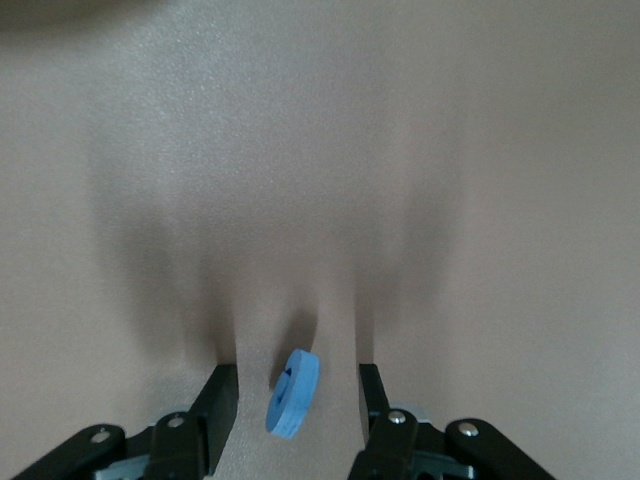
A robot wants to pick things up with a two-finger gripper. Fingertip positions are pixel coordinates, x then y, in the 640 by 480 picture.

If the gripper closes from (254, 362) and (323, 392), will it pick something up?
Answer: Yes

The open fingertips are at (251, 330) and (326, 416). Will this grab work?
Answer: Yes

